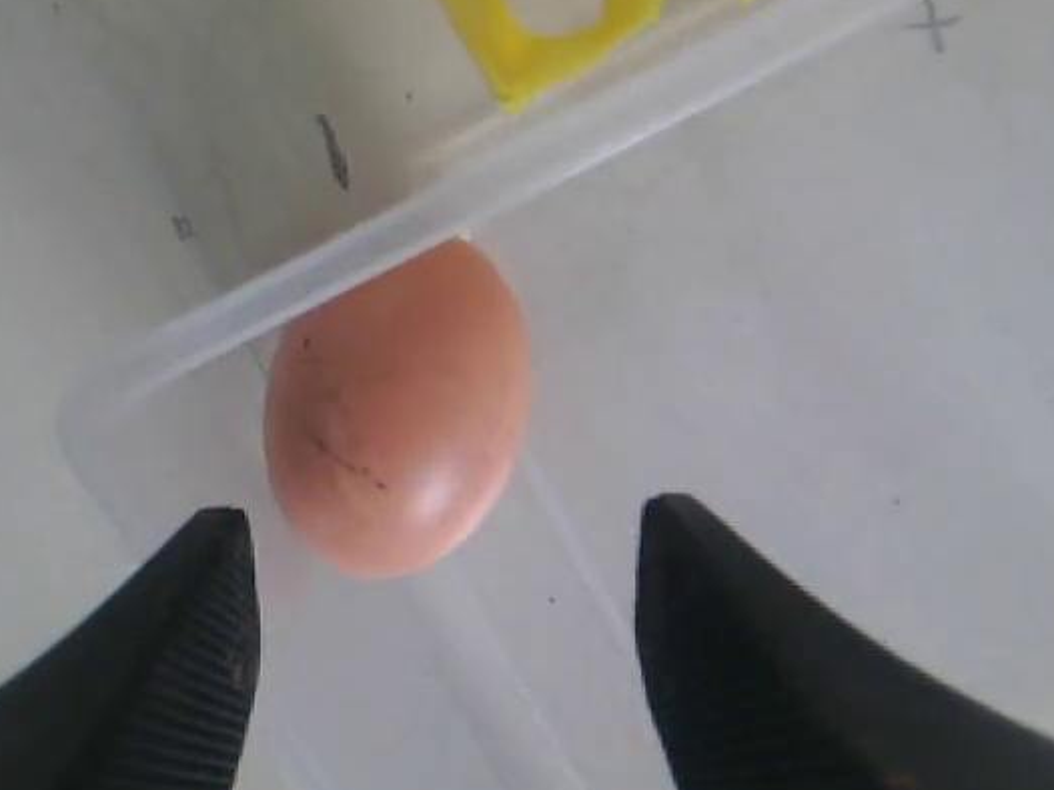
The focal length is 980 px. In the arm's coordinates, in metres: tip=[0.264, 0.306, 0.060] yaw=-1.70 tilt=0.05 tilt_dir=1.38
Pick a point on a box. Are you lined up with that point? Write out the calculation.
Box: at (333, 269)
Going straight down, the gripper lands at: (448, 474)
Error right in the image ≈ -0.022 m
Error up in the image ≈ 0.015 m
Image right, in the arm's axes = (cos(yaw), sin(yaw)) = (cos(-1.70), sin(-1.70)) = (-0.129, -0.992)
Image up, in the arm's axes = (-sin(yaw), cos(yaw)) = (0.992, -0.129)
Move = error right · image right + error up · image up = -0.022 · (-0.129, -0.992) + 0.015 · (0.992, -0.129) = (0.018, 0.020) m
Target = tip + move = (0.264, 0.306) + (0.018, 0.020) = (0.282, 0.326) m
Distance to move = √(0.018² + 0.020²) = 0.027 m
Lined up (within 0.02 m)? 0.027 ≥ 0.02, so no
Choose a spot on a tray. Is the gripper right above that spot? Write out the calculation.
Tray: at (497, 39)
Going straight down, the gripper lands at: (448, 474)
Error right in the image ≈ 0.005 m
Error up in the image ≈ 0.060 m
Image right, in the arm's axes = (cos(yaw), sin(yaw)) = (cos(-1.70), sin(-1.70)) = (-0.129, -0.992)
Image up, in the arm's axes = (-sin(yaw), cos(yaw)) = (0.992, -0.129)
Move = error right · image right + error up · image up = 0.005 · (-0.129, -0.992) + 0.060 · (0.992, -0.129) = (0.059, -0.013) m
Target = tip + move = (0.264, 0.306) + (0.059, -0.013) = (0.323, 0.293) m
Distance to move = √(0.059² + (-0.013)²) = 0.060 m
Lined up (within 0.02 m)? 0.060 ≥ 0.02, so no
